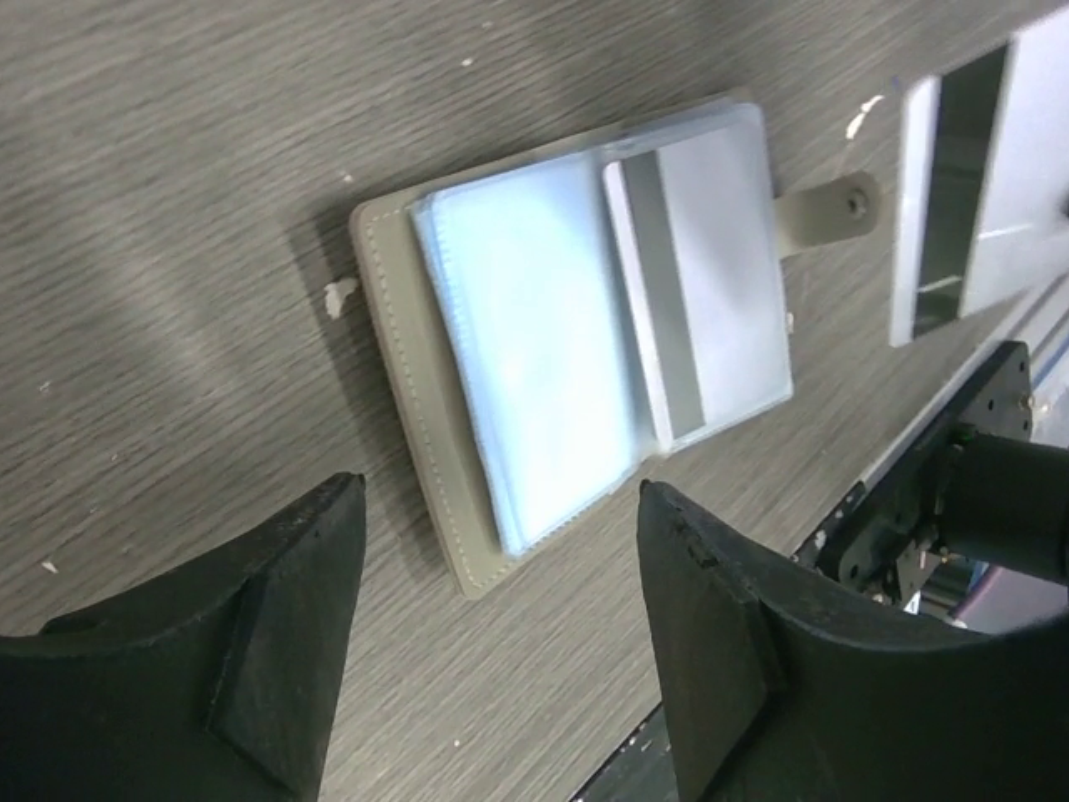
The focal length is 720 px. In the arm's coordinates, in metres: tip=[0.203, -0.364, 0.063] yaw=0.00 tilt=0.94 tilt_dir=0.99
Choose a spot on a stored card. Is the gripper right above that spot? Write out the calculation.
Stored card: at (697, 276)
Going straight down, the gripper lands at: (424, 466)
Error right in the image ≈ 0.089 m
Error up in the image ≈ 0.046 m
Image right, in the arm's axes = (cos(yaw), sin(yaw)) = (cos(0.00), sin(0.00)) = (1.000, 0.000)
Image up, in the arm's axes = (-sin(yaw), cos(yaw)) = (0.000, 1.000)
Move = error right × image right + error up × image up = 0.089 × (1.000, 0.000) + 0.046 × (0.000, 1.000) = (0.089, 0.046) m
Goal = tip + move = (0.203, -0.364) + (0.089, 0.046) = (0.292, -0.318) m
Length of the move = √(0.089² + 0.046²) = 0.100 m
Lined up (within 0.02 m)? 0.100 ≥ 0.02, so no
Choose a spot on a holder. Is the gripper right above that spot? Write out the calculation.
Holder: at (555, 335)
Going straight down, the gripper lands at: (424, 466)
Error right in the image ≈ 0.037 m
Error up in the image ≈ 0.030 m
Image right, in the arm's axes = (cos(yaw), sin(yaw)) = (cos(0.00), sin(0.00)) = (1.000, 0.000)
Image up, in the arm's axes = (-sin(yaw), cos(yaw)) = (0.000, 1.000)
Move = error right × image right + error up × image up = 0.037 × (1.000, 0.000) + 0.030 × (0.000, 1.000) = (0.037, 0.030) m
Goal = tip + move = (0.203, -0.364) + (0.037, 0.030) = (0.240, -0.334) m
Length of the move = √(0.037² + 0.030²) = 0.048 m
Lined up (within 0.02 m)? 0.048 ≥ 0.02, so no
